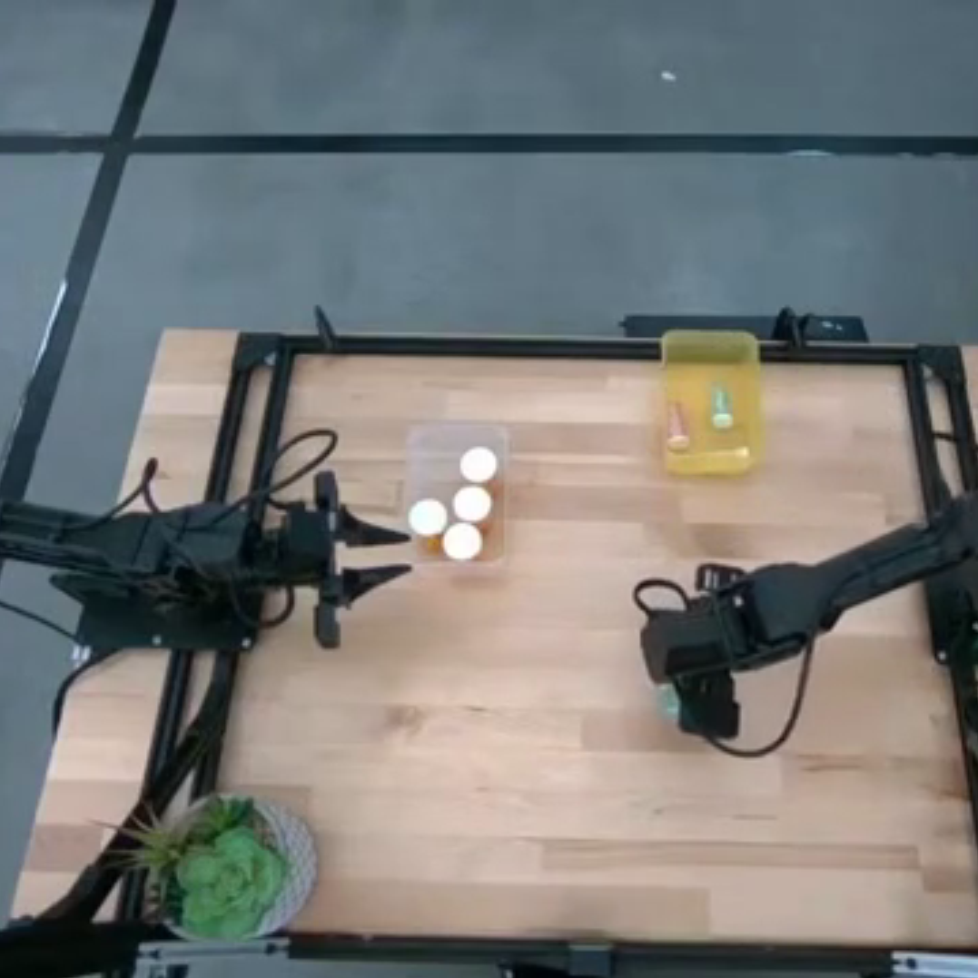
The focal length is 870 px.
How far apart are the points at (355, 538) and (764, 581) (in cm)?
43.0
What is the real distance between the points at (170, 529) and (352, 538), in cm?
18.5
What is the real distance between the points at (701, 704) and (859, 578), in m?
0.255
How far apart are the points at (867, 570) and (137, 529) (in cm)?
69.5
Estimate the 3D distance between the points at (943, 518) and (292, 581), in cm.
61.5
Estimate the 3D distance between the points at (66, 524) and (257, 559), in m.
0.191
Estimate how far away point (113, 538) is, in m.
0.859
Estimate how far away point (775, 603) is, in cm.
76.2
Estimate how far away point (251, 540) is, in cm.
87.8
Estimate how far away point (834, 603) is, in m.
0.734
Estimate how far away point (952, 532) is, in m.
0.682
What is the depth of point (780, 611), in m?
0.757
